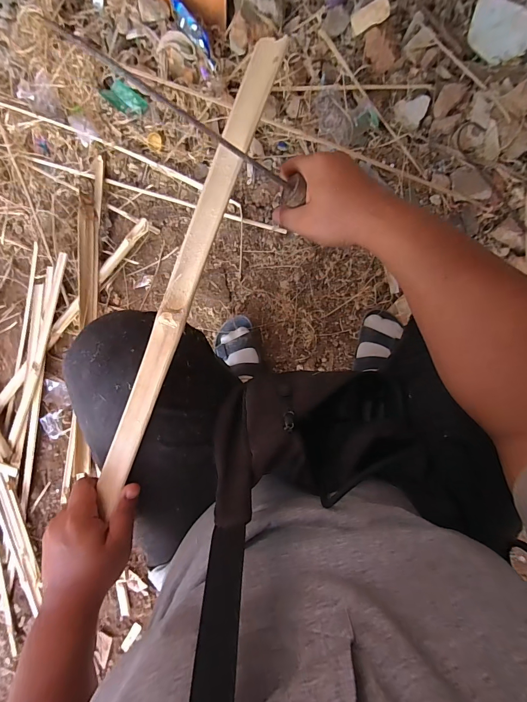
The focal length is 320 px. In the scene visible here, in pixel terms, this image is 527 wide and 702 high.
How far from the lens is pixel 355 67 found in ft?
2.50

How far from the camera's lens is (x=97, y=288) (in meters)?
0.82

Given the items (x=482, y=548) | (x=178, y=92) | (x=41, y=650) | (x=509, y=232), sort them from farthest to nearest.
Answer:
(x=178, y=92), (x=509, y=232), (x=41, y=650), (x=482, y=548)

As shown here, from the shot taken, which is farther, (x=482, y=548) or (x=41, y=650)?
(x=41, y=650)

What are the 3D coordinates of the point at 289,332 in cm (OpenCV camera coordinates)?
(6.2, -4.4, 77.9)

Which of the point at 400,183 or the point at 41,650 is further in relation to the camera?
the point at 400,183

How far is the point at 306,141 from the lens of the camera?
2.543 ft

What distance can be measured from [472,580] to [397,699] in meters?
0.09

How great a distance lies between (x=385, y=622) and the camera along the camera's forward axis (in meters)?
0.19

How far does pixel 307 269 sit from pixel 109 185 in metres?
0.57

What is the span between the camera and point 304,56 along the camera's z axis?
765 millimetres

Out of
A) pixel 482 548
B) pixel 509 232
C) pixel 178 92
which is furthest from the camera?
pixel 178 92

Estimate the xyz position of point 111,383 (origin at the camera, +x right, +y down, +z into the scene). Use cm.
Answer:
(-16.5, 3.6, 35.3)

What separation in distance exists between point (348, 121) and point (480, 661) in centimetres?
89.9

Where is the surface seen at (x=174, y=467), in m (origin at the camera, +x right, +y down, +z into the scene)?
(-0.100, 0.131, 0.366)

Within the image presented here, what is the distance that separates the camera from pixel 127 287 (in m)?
0.84

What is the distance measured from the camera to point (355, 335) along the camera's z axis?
755mm

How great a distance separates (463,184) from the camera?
2.399ft

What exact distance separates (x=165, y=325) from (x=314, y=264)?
0.53 metres

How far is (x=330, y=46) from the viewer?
29.76 inches

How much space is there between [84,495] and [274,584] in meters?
0.23

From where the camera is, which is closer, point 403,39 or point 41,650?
point 41,650

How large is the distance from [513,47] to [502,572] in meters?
1.06
